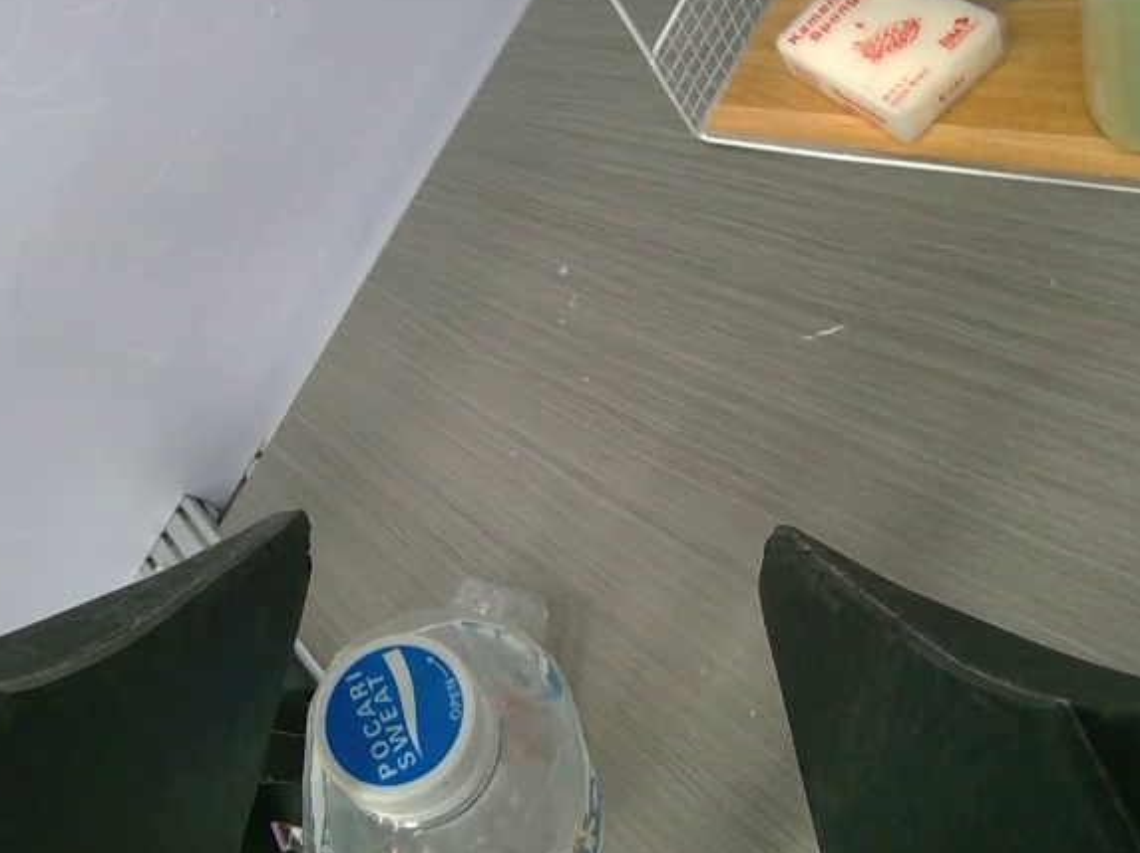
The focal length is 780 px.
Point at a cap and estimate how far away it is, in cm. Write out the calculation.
Location: (410, 734)
Opposite edges: (362, 647), (447, 816)
Size in the image = sqrt((447 - 362)^2 + (816 - 647)^2) = 189 px
Actual size ≈ 3.4 cm
Depth = focal length * actual size / size in the image = 780 * 3.4 / 189 = 14.0 cm
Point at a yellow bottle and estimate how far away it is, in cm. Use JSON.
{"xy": [1127, 4], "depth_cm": 30.5}
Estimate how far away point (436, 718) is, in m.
0.13
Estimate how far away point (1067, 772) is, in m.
0.06
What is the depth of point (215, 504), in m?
0.79
